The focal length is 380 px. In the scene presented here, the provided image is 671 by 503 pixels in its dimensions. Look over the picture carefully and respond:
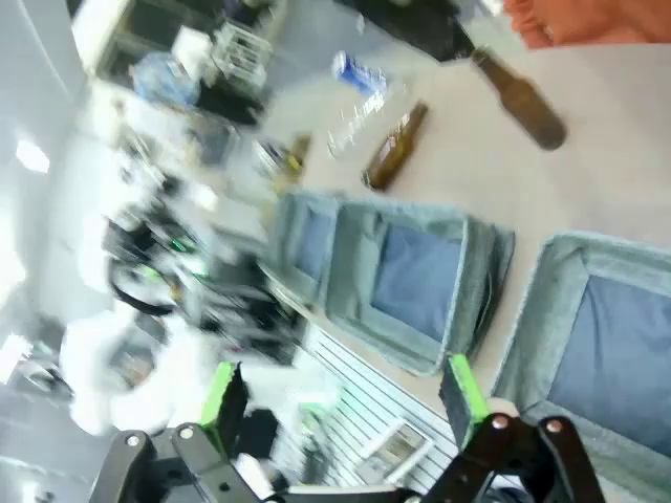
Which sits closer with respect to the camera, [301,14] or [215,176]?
[215,176]

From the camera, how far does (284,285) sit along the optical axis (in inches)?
33.49

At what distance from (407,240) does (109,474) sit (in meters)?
0.614

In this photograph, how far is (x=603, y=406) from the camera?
0.325m

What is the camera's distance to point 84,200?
4.358 m

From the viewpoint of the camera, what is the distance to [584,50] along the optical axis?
0.417 m

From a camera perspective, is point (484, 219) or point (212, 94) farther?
point (212, 94)

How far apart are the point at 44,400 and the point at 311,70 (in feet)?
14.327

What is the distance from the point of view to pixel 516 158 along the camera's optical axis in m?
0.505

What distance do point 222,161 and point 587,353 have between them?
7.230 feet

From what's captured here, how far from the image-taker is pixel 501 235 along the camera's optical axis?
49.9 cm

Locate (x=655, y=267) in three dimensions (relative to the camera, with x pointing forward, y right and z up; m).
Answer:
(0.304, 0.348, -0.010)

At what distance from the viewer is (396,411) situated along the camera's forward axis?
2.520ft

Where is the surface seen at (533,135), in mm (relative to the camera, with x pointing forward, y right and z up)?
(437, 262, 163)

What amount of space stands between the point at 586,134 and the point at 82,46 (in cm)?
573.7

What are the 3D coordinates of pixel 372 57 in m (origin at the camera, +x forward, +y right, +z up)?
(2.487, 0.269, 1.474)

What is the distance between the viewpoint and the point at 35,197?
3478mm

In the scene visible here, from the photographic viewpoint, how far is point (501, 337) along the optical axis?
470 millimetres

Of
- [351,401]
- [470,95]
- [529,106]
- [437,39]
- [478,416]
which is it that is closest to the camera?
[478,416]

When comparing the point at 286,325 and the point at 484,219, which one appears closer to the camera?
the point at 484,219

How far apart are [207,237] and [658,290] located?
2.259 m

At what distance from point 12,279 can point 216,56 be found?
355.0 centimetres

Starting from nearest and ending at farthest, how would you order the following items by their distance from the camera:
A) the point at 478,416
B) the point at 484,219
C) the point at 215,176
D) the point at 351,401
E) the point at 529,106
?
the point at 478,416, the point at 529,106, the point at 484,219, the point at 351,401, the point at 215,176
